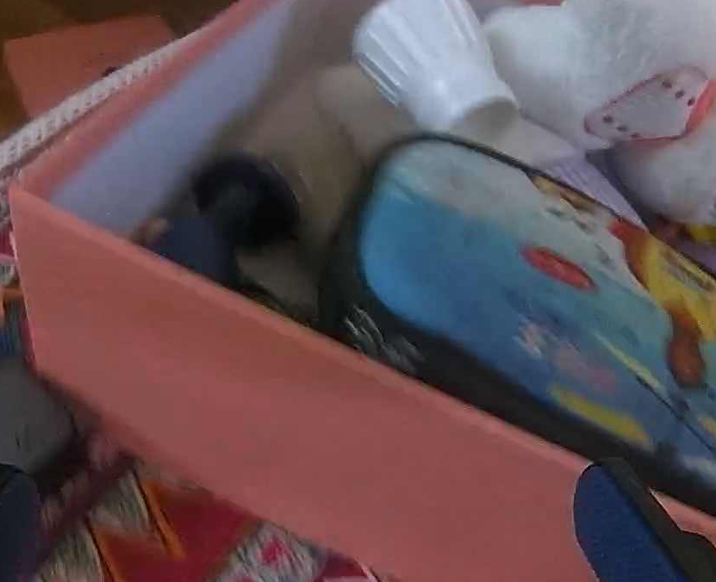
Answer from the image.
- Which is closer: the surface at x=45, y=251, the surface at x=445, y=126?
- The surface at x=45, y=251
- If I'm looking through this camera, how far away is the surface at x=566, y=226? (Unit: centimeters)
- 22.1 centimetres
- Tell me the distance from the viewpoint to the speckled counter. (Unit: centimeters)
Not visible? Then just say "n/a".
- n/a
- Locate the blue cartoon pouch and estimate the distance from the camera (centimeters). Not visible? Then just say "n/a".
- x=562, y=315, 20.0 centimetres
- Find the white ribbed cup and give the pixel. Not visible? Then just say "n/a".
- x=424, y=48
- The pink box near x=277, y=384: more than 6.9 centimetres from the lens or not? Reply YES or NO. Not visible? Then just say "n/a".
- YES
